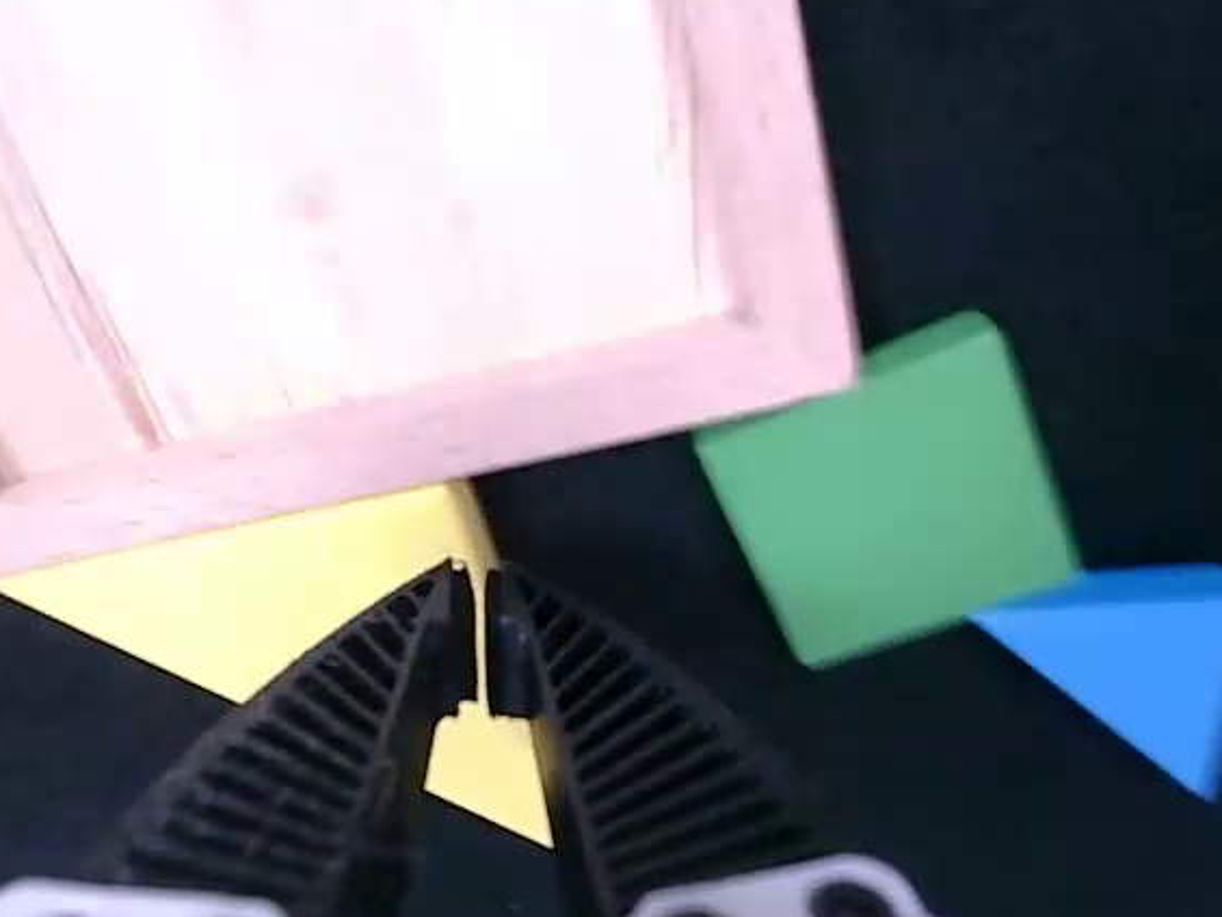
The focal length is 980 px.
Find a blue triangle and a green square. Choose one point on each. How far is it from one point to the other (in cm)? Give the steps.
Blue triangle: at (1132, 656), depth ≈ 13.9 cm
Green square: at (887, 489), depth ≈ 13.2 cm
Gap in the image plane ≈ 4.4 cm
Depth gap = 13.9 - 13.2 = 0.7 cm
Total distance = √(gap in the image plane² + depth gap²) = √(4.4² + 0.7²) = 4.5 cm
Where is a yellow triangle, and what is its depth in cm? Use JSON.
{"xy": [213, 600], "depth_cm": 15.2}
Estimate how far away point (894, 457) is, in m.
0.130
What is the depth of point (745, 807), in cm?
9.0
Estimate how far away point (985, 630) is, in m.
0.151
